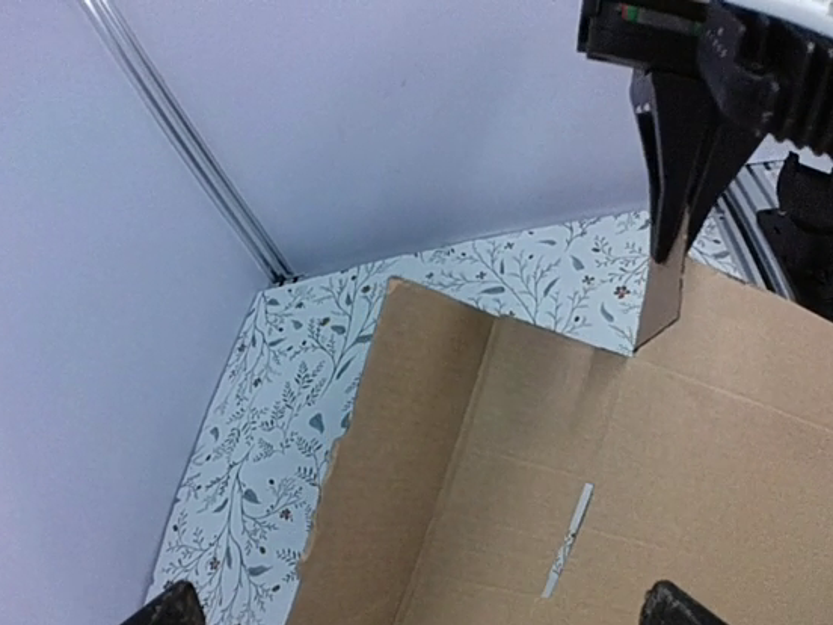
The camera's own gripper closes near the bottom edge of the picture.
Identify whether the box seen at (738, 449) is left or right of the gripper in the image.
right
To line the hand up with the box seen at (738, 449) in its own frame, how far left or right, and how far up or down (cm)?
right: 15.4; down: 4.5
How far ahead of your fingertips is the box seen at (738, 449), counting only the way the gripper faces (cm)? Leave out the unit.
11.5
